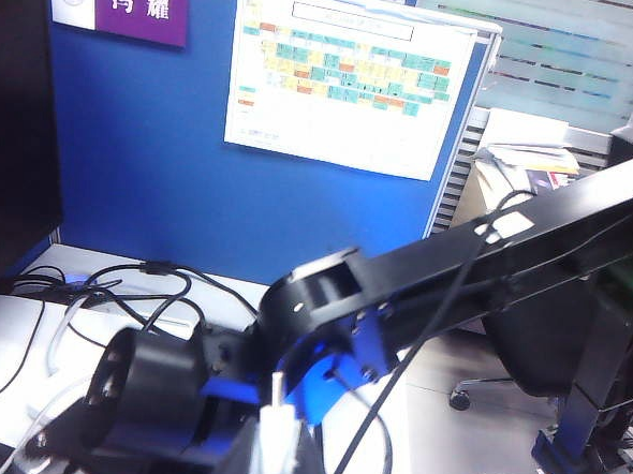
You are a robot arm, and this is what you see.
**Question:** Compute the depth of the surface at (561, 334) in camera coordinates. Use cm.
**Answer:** Looks like 128.8 centimetres.

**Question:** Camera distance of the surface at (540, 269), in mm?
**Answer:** Around 264 millimetres.

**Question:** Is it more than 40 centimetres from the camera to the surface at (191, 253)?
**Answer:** yes

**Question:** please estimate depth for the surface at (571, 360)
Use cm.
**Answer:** Roughly 120.5 centimetres from the viewpoint.

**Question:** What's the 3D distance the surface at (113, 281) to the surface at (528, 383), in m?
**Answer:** I'd say 0.969 metres.

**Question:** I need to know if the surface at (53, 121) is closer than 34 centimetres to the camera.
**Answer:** no

